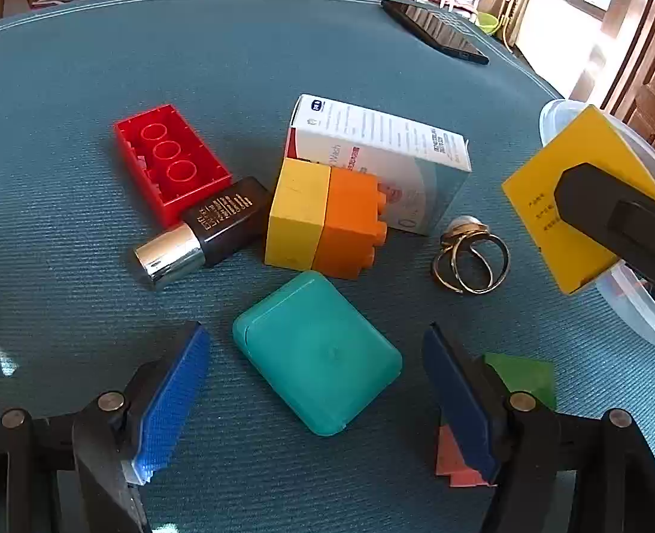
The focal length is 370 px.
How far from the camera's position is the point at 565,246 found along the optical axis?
9.5 cm

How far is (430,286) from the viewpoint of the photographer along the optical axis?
0.15 m

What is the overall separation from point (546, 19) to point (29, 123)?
4.14 m

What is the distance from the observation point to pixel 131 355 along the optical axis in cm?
11.3

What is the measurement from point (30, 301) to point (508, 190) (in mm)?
182

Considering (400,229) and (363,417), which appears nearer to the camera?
(363,417)

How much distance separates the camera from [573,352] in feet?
0.48

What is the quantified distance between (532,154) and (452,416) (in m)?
0.23

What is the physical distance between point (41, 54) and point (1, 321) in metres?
0.28

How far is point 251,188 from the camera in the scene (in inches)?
5.58

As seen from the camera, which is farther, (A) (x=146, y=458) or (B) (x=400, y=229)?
(B) (x=400, y=229)

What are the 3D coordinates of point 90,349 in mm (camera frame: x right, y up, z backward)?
(-83, -32, -109)

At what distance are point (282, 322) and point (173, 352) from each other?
0.04m

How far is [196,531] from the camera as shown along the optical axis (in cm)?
8.6

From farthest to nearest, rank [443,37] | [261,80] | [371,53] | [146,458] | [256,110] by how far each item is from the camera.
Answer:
[443,37] > [371,53] > [261,80] > [256,110] > [146,458]

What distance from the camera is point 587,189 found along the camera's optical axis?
0.08 metres

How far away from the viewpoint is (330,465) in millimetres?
107

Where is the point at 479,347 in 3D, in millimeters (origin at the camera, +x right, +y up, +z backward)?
(63, -34, -142)

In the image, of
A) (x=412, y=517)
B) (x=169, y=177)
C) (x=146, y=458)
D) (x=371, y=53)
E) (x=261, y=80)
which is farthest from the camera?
(x=371, y=53)

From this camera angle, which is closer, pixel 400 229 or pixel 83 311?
pixel 83 311

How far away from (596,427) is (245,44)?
1.048 feet

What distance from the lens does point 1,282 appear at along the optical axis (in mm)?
110

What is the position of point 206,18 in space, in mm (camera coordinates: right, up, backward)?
(-117, 238, -284)
